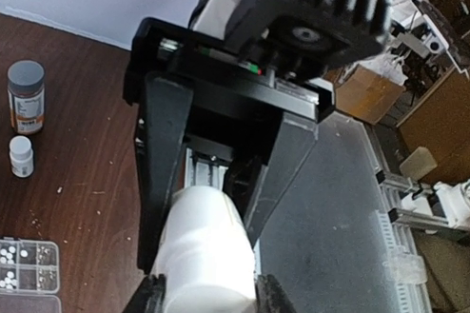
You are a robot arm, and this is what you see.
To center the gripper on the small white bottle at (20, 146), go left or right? Left
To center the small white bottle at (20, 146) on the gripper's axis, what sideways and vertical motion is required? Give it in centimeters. Left: 24.3 cm and down: 8.9 cm
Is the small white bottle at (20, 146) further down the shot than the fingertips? No
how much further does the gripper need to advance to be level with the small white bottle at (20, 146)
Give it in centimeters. 25.7 cm
